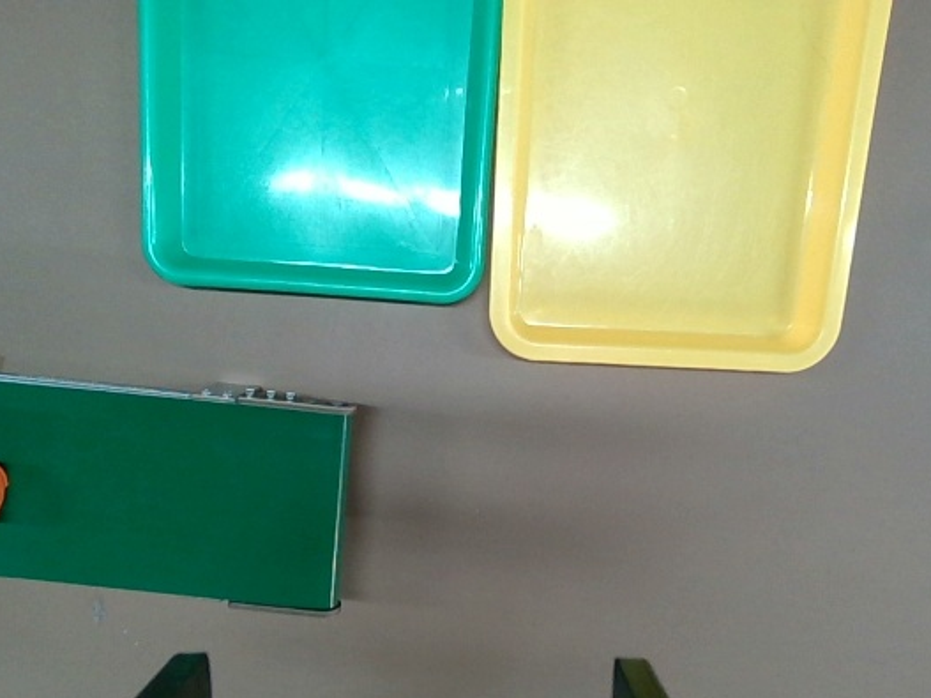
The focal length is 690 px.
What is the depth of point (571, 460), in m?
0.556
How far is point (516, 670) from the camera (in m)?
0.593
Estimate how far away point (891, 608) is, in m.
0.580
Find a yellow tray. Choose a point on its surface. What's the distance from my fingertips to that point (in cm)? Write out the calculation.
Where the fingertips would meet: pixel (418, 675), depth ≈ 16.4 cm
Yellow tray: pixel (681, 163), depth ≈ 51.0 cm
Ahead = object depth - fingertip depth = 51.0 - 16.4 = 34.6 cm
Right of the fingertips ≈ 17.4 cm
Down from the fingertips ≈ -25.8 cm
Distance = √(ahead² + right² + down²) = √(34.6² + 17.4² + (-25.8)²) = 46.5 cm
